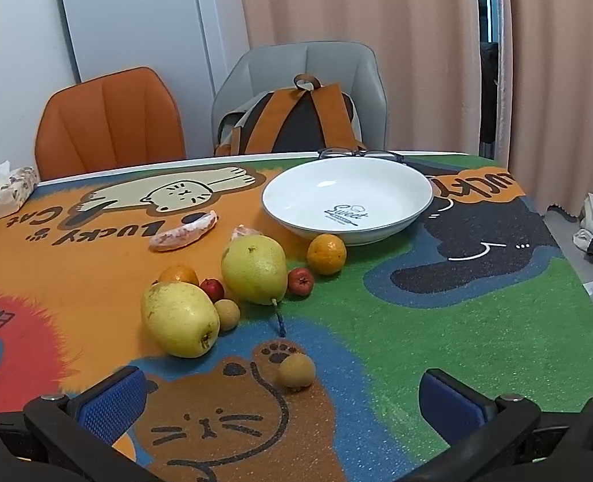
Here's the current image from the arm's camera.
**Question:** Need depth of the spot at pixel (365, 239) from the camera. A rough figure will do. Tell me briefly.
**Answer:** 0.4m from the camera.

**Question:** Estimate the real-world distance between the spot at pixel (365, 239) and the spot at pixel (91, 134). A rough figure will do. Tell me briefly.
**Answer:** Approximately 1.1m.

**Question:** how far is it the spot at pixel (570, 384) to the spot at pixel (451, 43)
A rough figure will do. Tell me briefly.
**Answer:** Approximately 1.6m.

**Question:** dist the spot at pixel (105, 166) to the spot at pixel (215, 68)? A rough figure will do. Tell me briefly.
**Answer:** approx 0.5m

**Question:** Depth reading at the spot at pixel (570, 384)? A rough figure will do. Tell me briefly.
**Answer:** Around 0.3m.

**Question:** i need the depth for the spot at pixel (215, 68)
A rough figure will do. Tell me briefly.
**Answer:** Approximately 1.3m.

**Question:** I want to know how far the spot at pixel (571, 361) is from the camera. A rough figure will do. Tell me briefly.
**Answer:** 0.3m or so.

